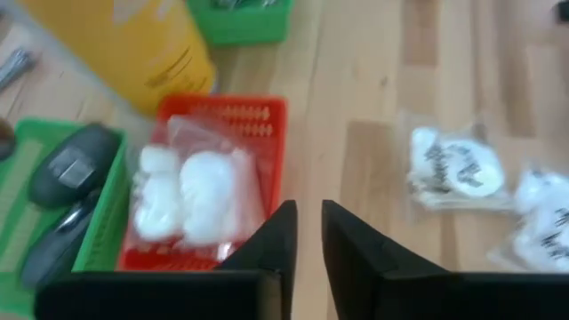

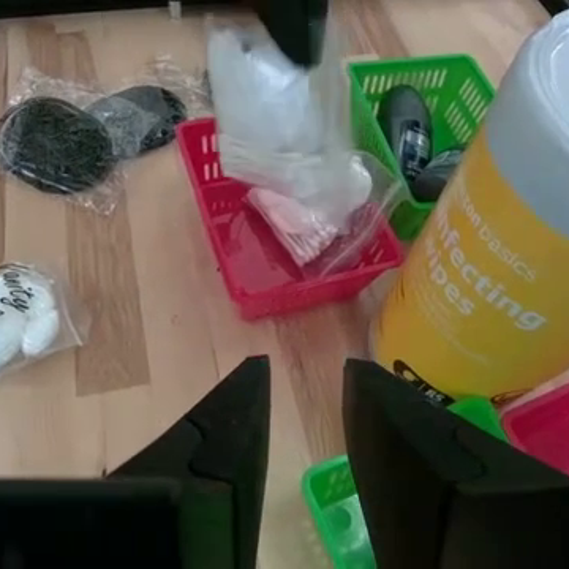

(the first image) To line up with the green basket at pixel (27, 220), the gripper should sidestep left.
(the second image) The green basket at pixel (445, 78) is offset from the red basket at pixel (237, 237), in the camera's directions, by 6.9 inches right, 5.6 inches up and 2.0 inches forward.
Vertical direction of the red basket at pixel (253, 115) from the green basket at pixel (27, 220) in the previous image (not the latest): up
